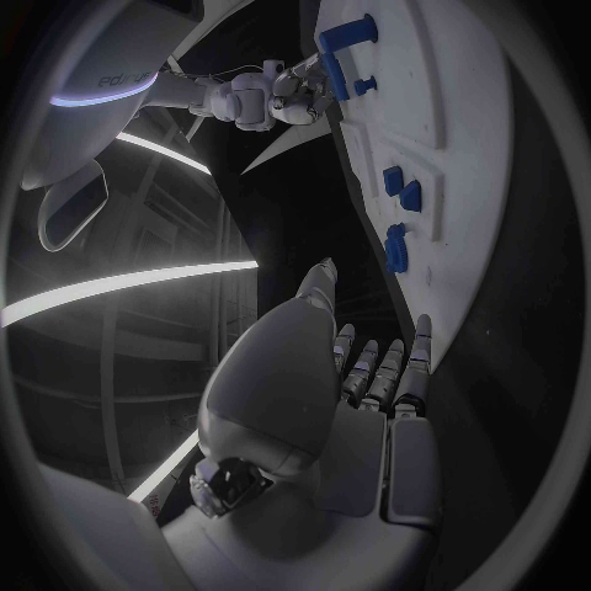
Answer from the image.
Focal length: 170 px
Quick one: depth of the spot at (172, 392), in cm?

Approximately 180.1 cm

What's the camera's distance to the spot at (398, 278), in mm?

Approximately 271 mm

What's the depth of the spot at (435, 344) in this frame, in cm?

Approximately 15.9 cm

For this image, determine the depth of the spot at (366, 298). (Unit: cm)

Approximately 123.5 cm

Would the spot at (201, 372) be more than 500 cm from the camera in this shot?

No

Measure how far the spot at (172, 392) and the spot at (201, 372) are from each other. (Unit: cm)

Approximately 53.1 cm

